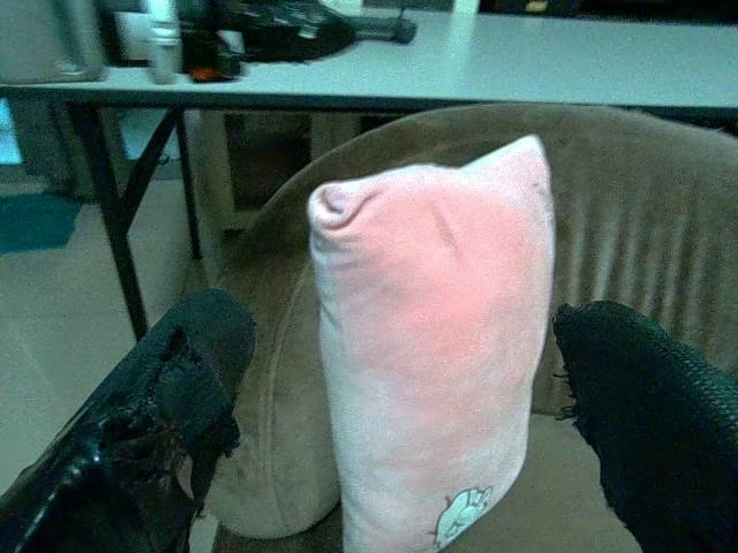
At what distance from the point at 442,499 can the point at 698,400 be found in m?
0.410

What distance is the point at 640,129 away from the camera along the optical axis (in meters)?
0.578

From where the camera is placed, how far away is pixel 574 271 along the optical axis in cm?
56.8

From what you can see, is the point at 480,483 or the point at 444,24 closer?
the point at 480,483

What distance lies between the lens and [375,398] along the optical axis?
38.6 centimetres

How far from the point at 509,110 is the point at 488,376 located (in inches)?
14.54

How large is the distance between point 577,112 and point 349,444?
0.489 m

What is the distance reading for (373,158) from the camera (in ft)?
1.784

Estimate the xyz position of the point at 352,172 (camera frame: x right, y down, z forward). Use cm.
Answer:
(-1.7, -11.4, 52.8)

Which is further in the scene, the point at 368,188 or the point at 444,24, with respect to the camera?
the point at 444,24

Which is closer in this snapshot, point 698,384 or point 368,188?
point 698,384

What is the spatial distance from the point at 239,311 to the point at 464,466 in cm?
38.6

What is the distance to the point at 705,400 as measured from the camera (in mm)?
65

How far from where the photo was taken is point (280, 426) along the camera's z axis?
1.415 ft

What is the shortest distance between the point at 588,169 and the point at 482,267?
10.92 inches

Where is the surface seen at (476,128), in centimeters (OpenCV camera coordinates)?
(13.5, -18.0, 58.2)

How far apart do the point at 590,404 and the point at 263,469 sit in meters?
0.393

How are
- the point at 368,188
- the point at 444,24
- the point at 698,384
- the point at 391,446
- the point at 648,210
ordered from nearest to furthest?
the point at 698,384 < the point at 368,188 < the point at 391,446 < the point at 648,210 < the point at 444,24

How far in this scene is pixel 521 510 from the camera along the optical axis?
52.7 cm

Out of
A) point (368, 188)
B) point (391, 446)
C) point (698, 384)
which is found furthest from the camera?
point (391, 446)

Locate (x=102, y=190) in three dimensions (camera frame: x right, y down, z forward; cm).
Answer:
(-42.9, -13.5, 75.9)

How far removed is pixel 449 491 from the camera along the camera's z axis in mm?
429

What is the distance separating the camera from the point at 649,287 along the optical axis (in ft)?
1.846
